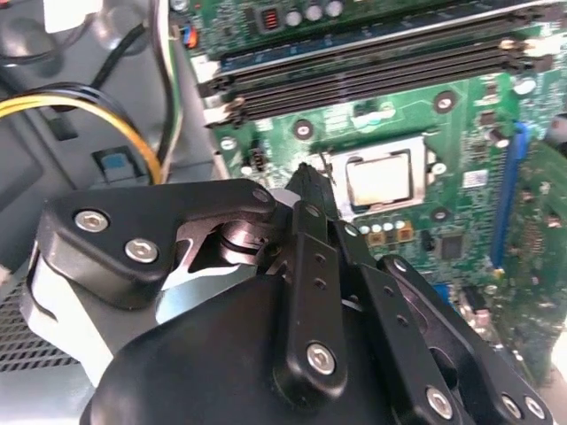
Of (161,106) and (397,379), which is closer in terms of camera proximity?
(397,379)

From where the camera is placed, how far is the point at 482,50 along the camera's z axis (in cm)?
16.2

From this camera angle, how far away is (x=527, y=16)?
0.477ft

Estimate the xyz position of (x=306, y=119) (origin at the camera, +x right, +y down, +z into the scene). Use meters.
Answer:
(0.013, -0.049, 0.190)

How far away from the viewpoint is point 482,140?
0.194 meters

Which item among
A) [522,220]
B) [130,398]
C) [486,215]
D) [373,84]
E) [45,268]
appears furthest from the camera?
[486,215]

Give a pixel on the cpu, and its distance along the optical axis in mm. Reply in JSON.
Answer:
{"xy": [380, 181], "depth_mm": 205}

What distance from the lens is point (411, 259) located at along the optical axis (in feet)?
0.815

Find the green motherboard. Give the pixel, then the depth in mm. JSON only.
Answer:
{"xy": [460, 114], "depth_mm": 186}

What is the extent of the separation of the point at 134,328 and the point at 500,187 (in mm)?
215

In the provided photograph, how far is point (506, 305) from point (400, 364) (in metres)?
0.207

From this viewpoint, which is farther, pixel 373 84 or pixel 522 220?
pixel 522 220

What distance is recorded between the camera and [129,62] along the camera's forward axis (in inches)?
7.34

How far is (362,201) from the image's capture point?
0.214 meters

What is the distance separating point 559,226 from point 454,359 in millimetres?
111

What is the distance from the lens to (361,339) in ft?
0.275

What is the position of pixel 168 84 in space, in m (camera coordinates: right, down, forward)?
(-0.058, -0.064, 0.177)

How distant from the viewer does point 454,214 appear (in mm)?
224

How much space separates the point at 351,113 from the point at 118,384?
0.549 feet
